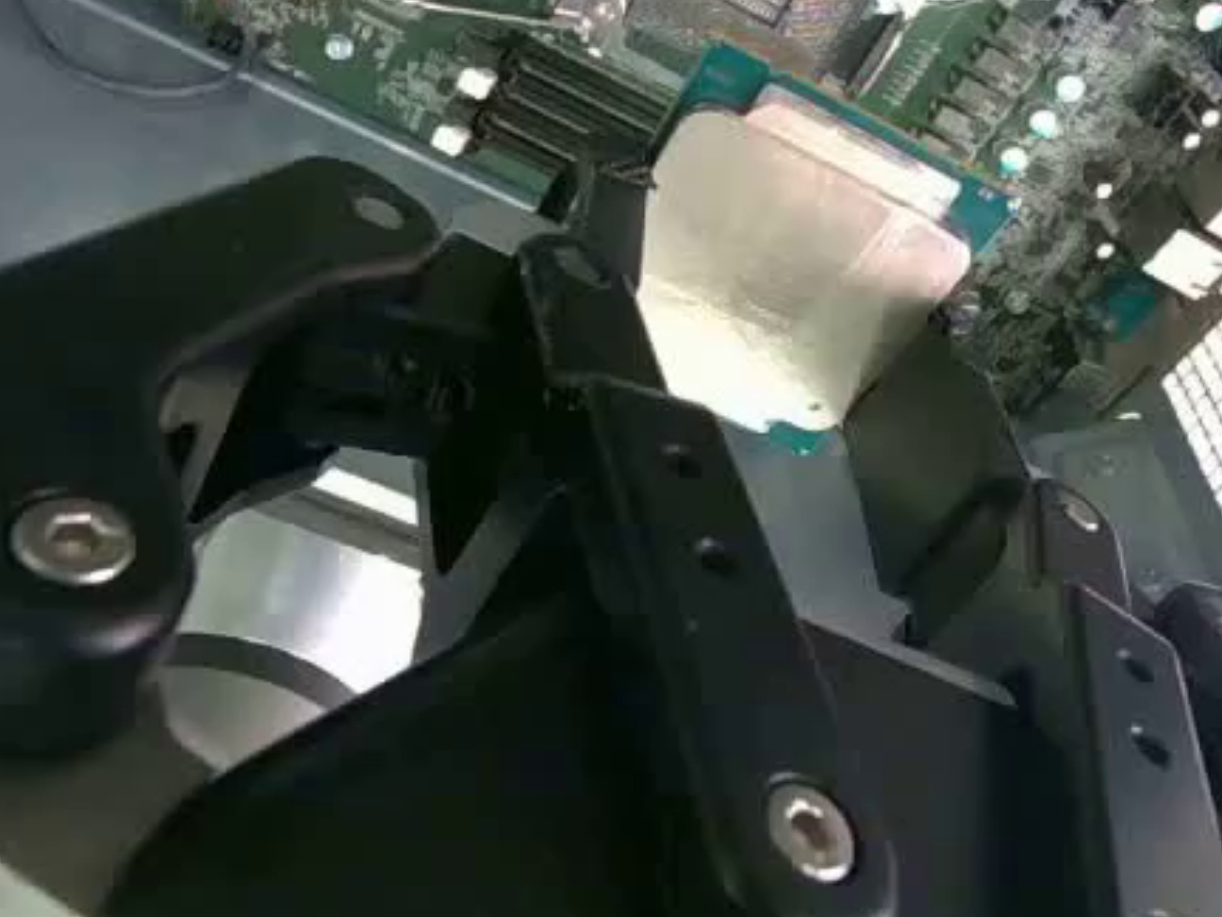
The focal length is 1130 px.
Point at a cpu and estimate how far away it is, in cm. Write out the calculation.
Position in the image: (776, 273)
Edge pixels: (649, 190), (914, 329)
Apparent size = sqrt((914 - 649)^2 + (329 - 190)^2) = 299 px
True size: about 4.0 cm
Distance = focal length * true size / apparent size = 1130 * 4.0 / 299 = 15.1 cm
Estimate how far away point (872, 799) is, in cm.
6.6
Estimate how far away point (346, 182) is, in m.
0.103
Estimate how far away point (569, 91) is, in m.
0.333
